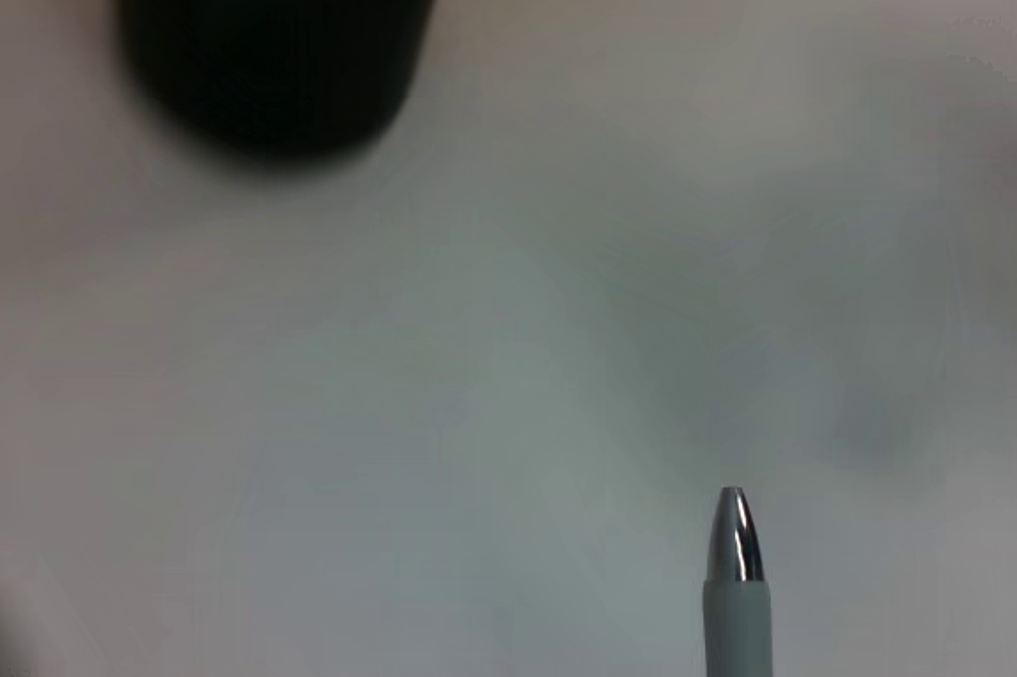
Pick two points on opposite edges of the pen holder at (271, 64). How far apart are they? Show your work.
Physical size ≈ 6.8 cm
Opposite edges: (133, 74), (413, 74)
Apparent size = 413 - 133 = 280 px
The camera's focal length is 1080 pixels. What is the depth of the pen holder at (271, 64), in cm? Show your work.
Distance from the camera = focal length × physical size / apparent size = 1080 × 6.8 / 280 = 26.2 cm
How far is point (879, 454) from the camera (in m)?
0.31
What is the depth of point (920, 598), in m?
0.29
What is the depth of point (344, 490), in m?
0.26
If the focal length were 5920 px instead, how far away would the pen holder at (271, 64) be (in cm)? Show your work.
Distance from the camera = focal length × physical size / apparent size = 5920 × 6.8 / 280 = 143.8 cm
